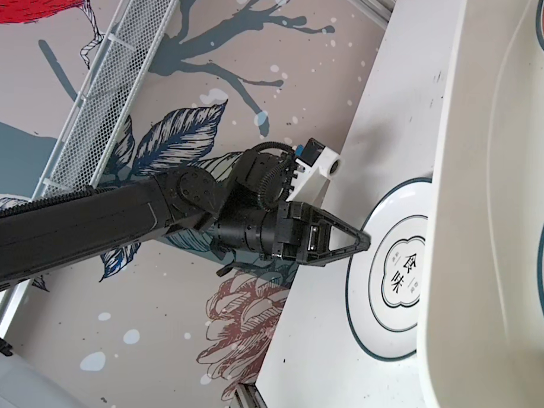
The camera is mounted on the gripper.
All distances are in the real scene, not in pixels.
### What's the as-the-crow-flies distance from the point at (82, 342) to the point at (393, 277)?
51.7cm

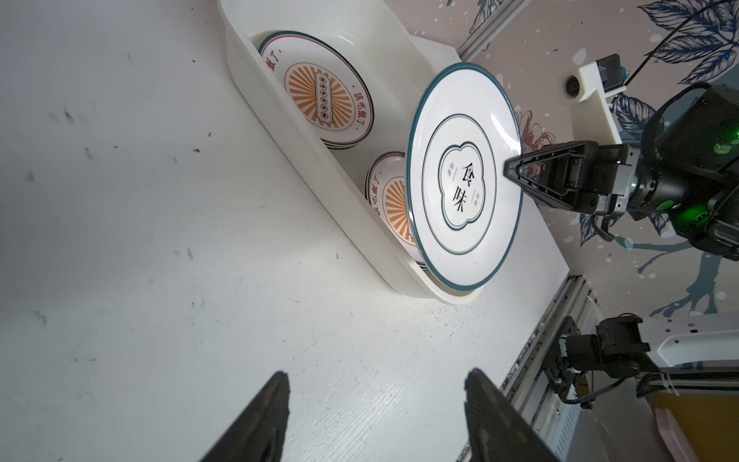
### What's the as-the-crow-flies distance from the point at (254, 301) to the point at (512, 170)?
29.4cm

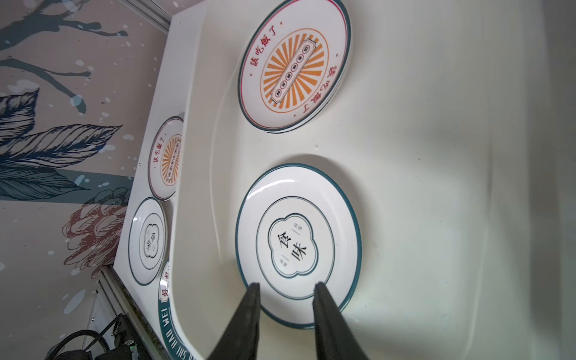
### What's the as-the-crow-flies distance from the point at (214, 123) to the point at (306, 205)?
18.2cm

